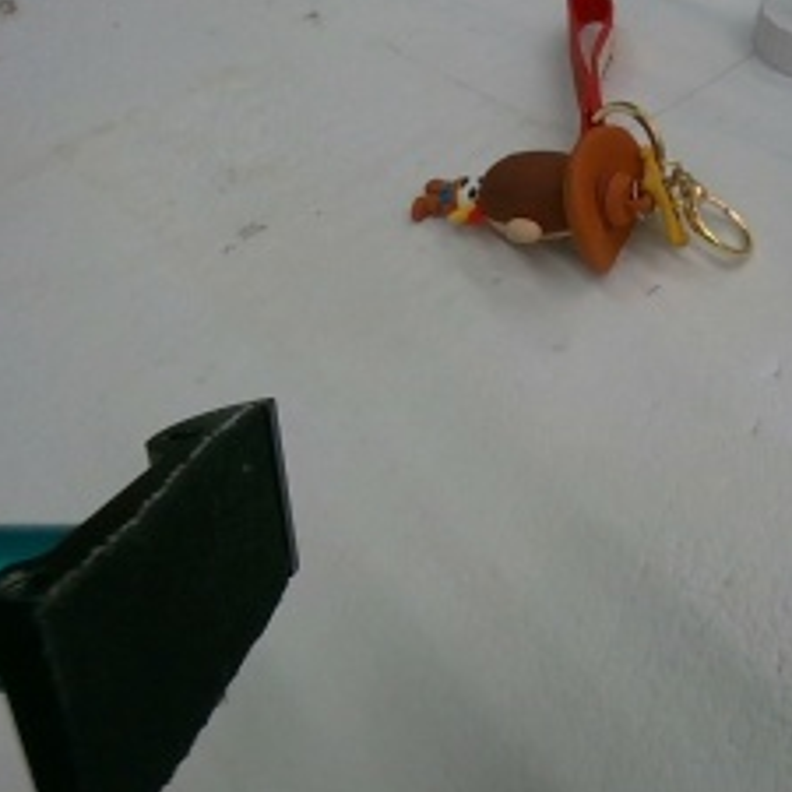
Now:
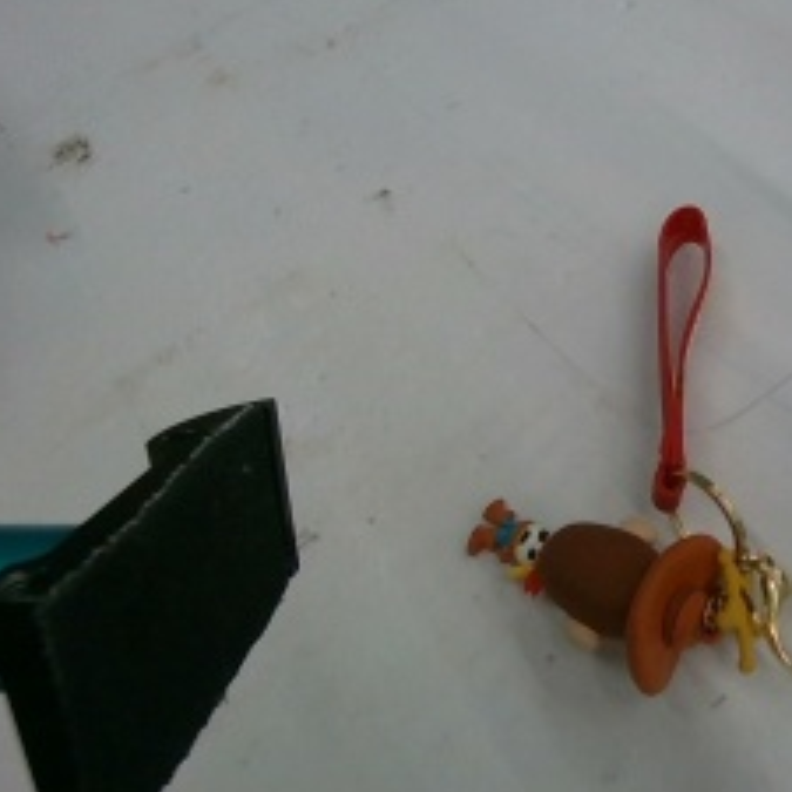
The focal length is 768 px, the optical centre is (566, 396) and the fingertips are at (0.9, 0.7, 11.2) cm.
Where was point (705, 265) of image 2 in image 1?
[607, 27]
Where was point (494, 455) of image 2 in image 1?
[430, 161]
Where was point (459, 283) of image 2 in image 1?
[388, 62]
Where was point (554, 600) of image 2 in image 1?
[494, 218]
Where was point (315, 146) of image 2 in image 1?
out of view
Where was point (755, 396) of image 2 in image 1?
[662, 106]
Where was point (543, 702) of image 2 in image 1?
[492, 307]
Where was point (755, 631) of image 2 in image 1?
[678, 214]
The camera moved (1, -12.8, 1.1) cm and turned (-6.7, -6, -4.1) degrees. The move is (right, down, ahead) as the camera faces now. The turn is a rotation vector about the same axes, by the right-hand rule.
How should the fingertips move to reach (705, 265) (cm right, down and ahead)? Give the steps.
Same point in image 1: (607, 27)
Lens distortion: small
With the camera's turn undone = (607, 27) rotated by (6.7, 6, 4.1) degrees = (726, -89)
Disparity in y = -89 − 265 = -354 px
Pixels from centre = -89 − 396 = -485 px
Depth = (focal length × move down − pixels from centre × move ahead) ÷ disparity = (768 × (-12.8) − (-485) × 1.1) ÷ (-354) = (-9830.4 − (-533.5)) ÷ (-354) = -9296.9 ÷ (-354) = 26.3 cm
Right of the camera = (x − centre x) × depth ÷ focal length = (705 − 566) × 26.3 ÷ 768 = 4.8 cm
Down from the camera = (y − centre y) × depth ÷ focal length = (265 − 396) × 26.3 ÷ 768 = -4.5 cm
Offset = (right, down, depth) − fingertips = (4.8, -4.5, 26.3) − (0.9, 0.7, 11.2) = (3.9, -5.2, 15.1) cm
If I closed now, would that point be between the fingertips? no
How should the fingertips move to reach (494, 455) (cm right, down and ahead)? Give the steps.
Same point in image 1: (430, 161)
Lens distortion: small
With the camera's turn undone = (430, 161) rotated by (6.7, 6, 4.1) degrees = (528, 56)
Disparity in y = 56 − 455 = -399 px
Pixels from centre = 56 − 396 = -340 px
Depth = (focal length × move down − pixels from centre × move ahead) ÷ disparity = (768 × (-12.8) − (-340) × 1.1) ÷ (-399) = (-9830.4 − (-374)) ÷ (-399) = -9456.4 ÷ (-399) = 23.7 cm
Right of the camera = (x − centre x) × depth ÷ focal length = (494 − 566) × 23.7 ÷ 768 = -2.2 cm
Down from the camera = (y − centre y) × depth ÷ focal length = (455 − 396) × 23.7 ÷ 768 = 1.8 cm
Offset = (right, down, depth) − fingertips = (-2.2, 1.8, 23.7) − (0.9, 0.7, 11.2) = (-3.1, 1.1, 12.5) cm
If I closed now, would that point be between the fingertips? no
